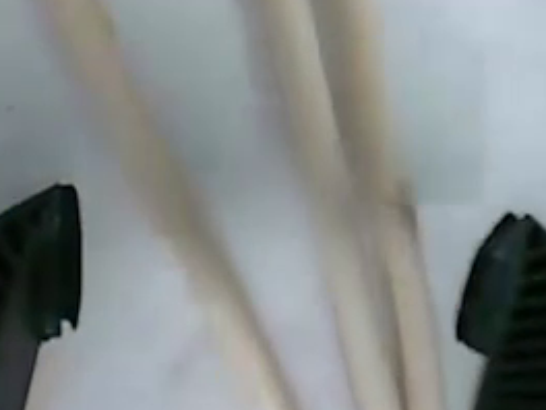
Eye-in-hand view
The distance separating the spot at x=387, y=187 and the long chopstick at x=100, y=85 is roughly 46 millimetres.
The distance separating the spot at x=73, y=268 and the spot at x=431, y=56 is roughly 62 millimetres.
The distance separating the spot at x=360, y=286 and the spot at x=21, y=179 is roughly 53 millimetres.
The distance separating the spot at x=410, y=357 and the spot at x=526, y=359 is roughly 42 millimetres.
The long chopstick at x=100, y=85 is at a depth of 130 millimetres.
